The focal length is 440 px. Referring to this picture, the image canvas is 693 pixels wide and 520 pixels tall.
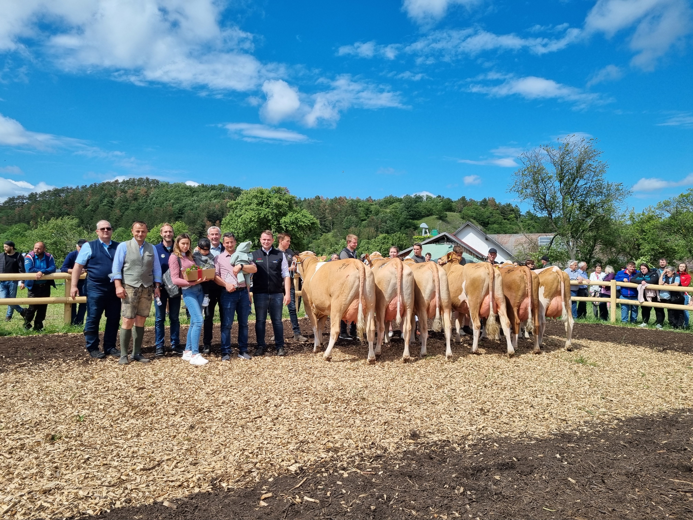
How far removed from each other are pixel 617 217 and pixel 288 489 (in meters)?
39.2

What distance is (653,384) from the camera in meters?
6.80

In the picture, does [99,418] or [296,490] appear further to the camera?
[99,418]

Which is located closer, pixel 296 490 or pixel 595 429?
pixel 296 490

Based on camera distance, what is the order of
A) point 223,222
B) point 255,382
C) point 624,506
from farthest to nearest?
point 223,222
point 255,382
point 624,506

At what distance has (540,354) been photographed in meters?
8.41

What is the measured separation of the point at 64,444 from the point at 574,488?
4.68 m

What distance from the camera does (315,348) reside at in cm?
823

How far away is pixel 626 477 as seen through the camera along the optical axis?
152 inches

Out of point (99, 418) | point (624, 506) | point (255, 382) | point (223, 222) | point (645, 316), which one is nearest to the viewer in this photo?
point (624, 506)

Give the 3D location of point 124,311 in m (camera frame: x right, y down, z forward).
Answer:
(-3.42, 0.80, 6.72)

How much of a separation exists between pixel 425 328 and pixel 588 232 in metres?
33.2

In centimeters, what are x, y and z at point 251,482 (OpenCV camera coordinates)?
(-80, 188, 368)

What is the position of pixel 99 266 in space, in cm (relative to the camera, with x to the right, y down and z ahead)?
(-397, 10, 701)

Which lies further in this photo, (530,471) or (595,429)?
(595,429)

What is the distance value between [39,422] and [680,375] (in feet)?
30.5

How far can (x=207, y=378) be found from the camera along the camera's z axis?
6.24 m

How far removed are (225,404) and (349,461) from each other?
195 centimetres

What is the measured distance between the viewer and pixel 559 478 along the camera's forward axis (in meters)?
3.83

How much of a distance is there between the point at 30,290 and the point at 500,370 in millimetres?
10202

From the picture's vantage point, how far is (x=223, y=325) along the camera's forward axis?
292 inches

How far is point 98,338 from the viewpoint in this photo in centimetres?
752

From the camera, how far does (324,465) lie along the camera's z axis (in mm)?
3979
